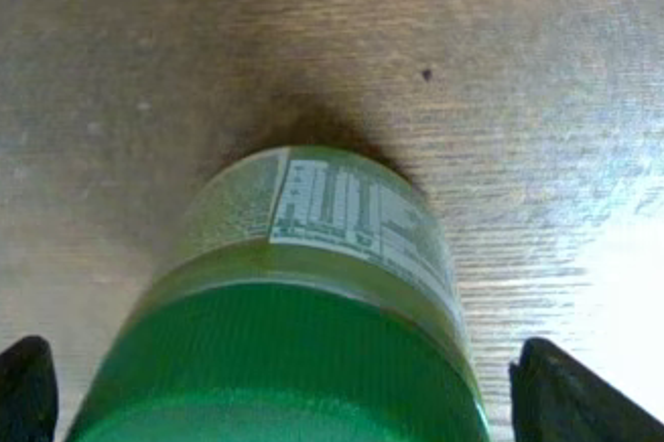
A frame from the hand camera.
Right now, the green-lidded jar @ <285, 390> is 1.2 cm from the gripper tips.
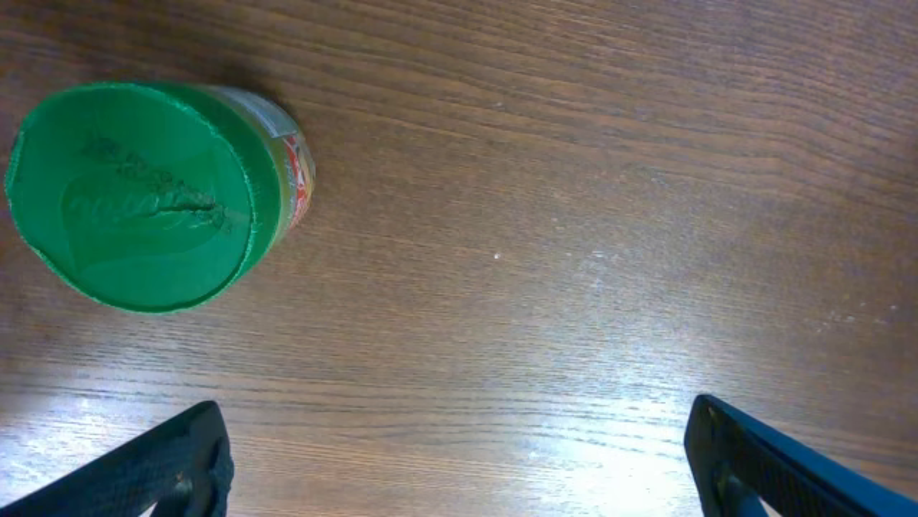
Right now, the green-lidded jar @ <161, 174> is 10.5 cm from the gripper tips.
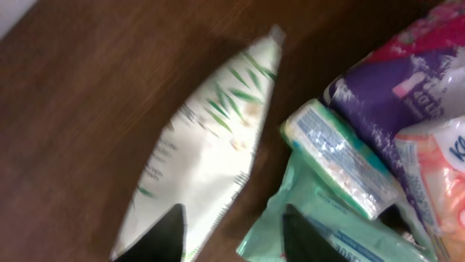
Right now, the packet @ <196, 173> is 5.7 cm from the gripper tips.
